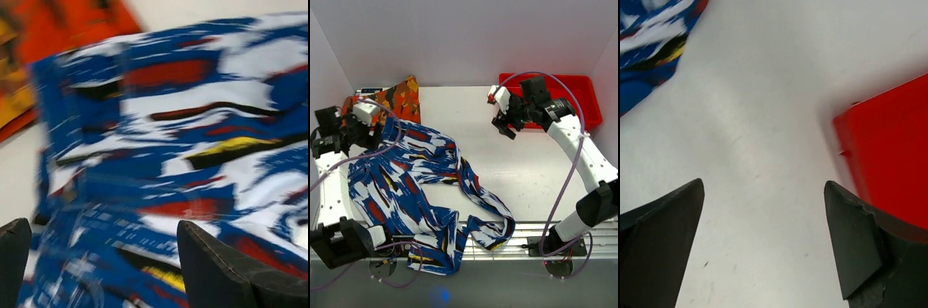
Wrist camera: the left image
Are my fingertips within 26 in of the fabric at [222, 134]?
Yes
